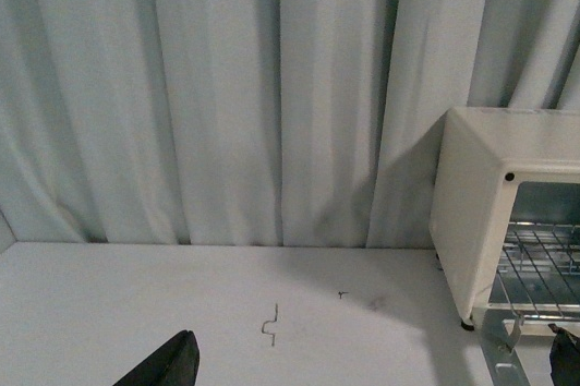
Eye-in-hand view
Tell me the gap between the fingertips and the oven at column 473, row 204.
14.0 inches

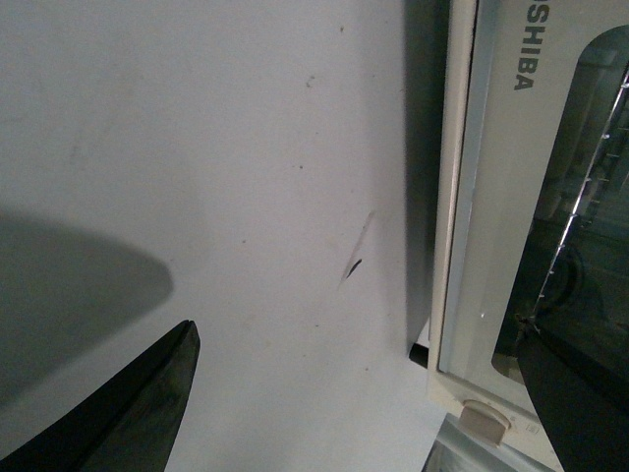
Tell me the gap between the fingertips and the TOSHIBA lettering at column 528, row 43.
4.5 inches

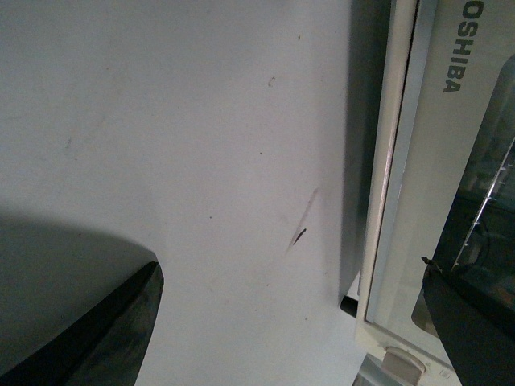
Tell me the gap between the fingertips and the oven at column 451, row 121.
4.2 inches

